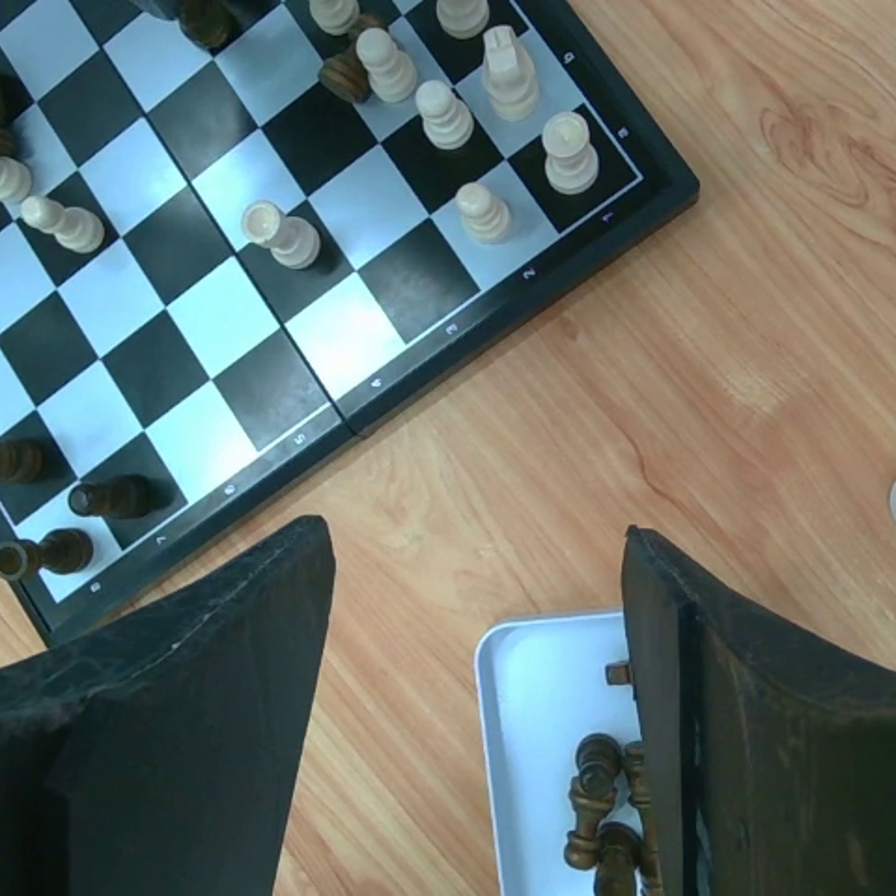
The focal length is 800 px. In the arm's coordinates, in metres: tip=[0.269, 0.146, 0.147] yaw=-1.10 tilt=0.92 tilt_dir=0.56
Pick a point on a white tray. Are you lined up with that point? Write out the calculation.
White tray: at (549, 699)
Where the gripper would land, going straight down: (536, 510)
Offset right in the picture ≈ 0.004 m
Offset up in the picture ≈ -0.066 m
Picture right, in the arm's axes = (cos(yaw), sin(yaw)) = (cos(-1.10), sin(-1.10)) = (0.454, -0.891)
Picture up, in the arm's axes = (-sin(yaw), cos(yaw)) = (0.891, 0.454)
Move = offset right · picture right + offset up · picture up = 0.004 · (0.454, -0.891) + (-0.066) · (0.891, 0.454) = (-0.057, -0.034) m
New position = tip + move = (0.269, 0.146) + (-0.057, -0.034) = (0.212, 0.112) m
Length of the move = √((-0.057)² + (-0.034)²) = 0.066 m
Lined up (within 0.02 m)? 0.066 ≥ 0.02, so no
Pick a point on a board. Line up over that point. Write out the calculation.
Board: at (191, 364)
Where the gripper would land, going straight down: (536, 510)
Offset right in the picture ≈ -0.122 m
Offset up in the picture ≈ 0.052 m
Picture right, in the arm's axes = (cos(yaw), sin(yaw)) = (cos(-1.10), sin(-1.10)) = (0.454, -0.891)
Picture up, in the arm's axes = (-sin(yaw), cos(yaw)) = (0.891, 0.454)
Move = offset right · picture right + offset up · picture up = -0.122 · (0.454, -0.891) + 0.052 · (0.891, 0.454) = (-0.009, 0.132) m
New position = tip + move = (0.269, 0.146) + (-0.009, 0.132) = (0.260, 0.278) m
Length of the move = √((-0.009)² + 0.132²) = 0.132 m
Lined up to begin with (within 0.02 m)? 0.132 ≥ 0.02, so no
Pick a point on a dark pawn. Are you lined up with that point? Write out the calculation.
Dark pawn: at (66, 551)
Where the gripper would land, going straight down: (536, 510)
Offset right in the picture ≈ -0.165 m
Offset up in the picture ≈ -0.014 m
Picture right, in the arm's axes = (cos(yaw), sin(yaw)) = (cos(-1.10), sin(-1.10)) = (0.454, -0.891)
Picture up, in the arm's axes = (-sin(yaw), cos(yaw)) = (0.891, 0.454)
Move = offset right · picture right + offset up · picture up = -0.165 · (0.454, -0.891) + (-0.014) · (0.891, 0.454) = (-0.087, 0.141) m
New position = tip + move = (0.269, 0.146) + (-0.087, 0.141) = (0.182, 0.287) m
Length of the move = √((-0.087)² + 0.141²) = 0.166 m
Lined up (within 0.02 m)? 0.166 ≥ 0.02, so no
